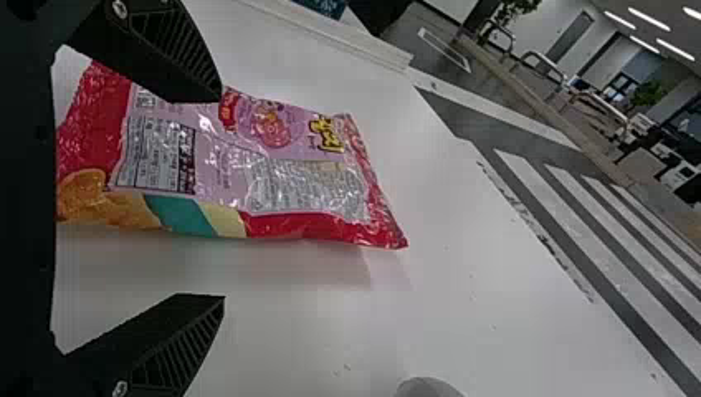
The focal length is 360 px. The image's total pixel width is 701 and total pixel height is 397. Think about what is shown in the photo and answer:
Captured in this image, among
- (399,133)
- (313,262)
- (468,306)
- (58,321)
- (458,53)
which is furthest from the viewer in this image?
(458,53)

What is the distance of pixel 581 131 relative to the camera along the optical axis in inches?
260.72

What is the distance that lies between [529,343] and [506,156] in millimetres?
3418

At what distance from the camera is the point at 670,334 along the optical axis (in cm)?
239.7

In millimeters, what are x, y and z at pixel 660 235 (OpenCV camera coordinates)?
(3688, 470, 4313)

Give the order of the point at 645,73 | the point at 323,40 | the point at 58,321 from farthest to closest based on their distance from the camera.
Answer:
the point at 645,73 → the point at 323,40 → the point at 58,321

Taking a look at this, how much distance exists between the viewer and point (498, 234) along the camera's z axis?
1.502 ft

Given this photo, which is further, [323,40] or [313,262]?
[323,40]

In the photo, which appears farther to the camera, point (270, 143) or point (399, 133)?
point (399, 133)

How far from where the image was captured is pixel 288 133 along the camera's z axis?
0.968ft

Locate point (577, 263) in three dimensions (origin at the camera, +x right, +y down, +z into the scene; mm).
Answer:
(1539, 465, 2477)

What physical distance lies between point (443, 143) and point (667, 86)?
1433.7 centimetres

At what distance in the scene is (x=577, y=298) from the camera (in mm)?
438

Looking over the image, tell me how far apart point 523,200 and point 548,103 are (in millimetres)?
4789

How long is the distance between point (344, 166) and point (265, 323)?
13.8 cm

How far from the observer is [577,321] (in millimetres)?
403

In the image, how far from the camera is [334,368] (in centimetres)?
22.2

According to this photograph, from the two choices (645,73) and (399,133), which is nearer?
(399,133)

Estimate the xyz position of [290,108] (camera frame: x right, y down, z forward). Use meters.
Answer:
(-0.057, -0.076, 0.310)

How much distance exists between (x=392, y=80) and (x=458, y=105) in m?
3.505

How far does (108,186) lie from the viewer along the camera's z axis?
0.190 m

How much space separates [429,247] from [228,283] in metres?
0.205

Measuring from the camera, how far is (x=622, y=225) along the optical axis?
12.402 ft
